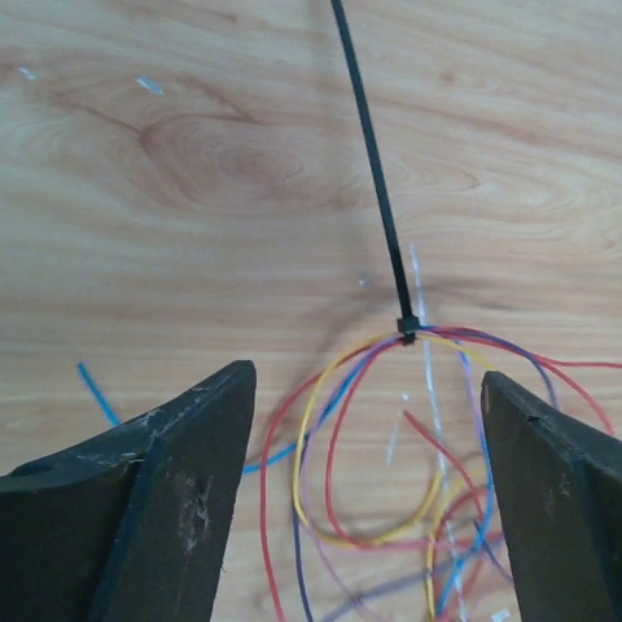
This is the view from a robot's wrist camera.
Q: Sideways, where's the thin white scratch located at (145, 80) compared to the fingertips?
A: left by 0.088 metres
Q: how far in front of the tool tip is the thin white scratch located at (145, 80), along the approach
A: ~0.111 metres
